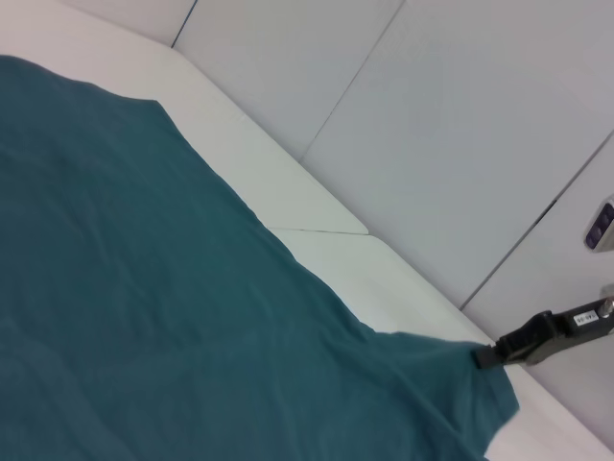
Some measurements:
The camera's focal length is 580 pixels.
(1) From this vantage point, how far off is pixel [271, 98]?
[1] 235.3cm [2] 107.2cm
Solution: 2
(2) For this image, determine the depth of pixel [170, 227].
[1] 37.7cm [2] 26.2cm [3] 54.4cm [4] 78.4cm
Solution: 3
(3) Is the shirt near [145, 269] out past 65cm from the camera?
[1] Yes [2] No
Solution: 2
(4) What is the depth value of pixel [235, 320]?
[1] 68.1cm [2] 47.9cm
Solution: 2
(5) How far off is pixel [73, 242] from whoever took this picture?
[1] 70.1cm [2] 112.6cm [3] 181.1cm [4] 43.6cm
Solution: 4
